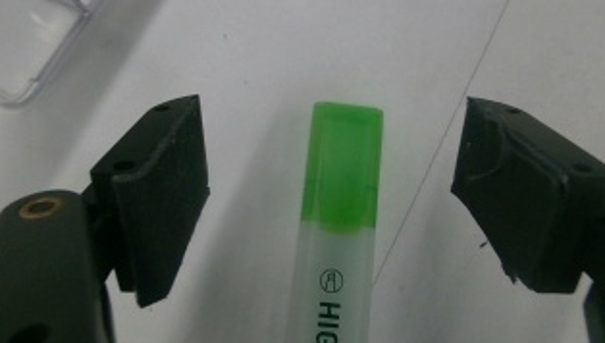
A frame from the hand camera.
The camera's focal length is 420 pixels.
point (480, 137) / the green highlighter at (340, 224) distance:
4.8 cm
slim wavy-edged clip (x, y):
No slim wavy-edged clip in this image
point (559, 122) distance to camera:
15.2 cm
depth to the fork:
Not in the image
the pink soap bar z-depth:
No pink soap bar visible
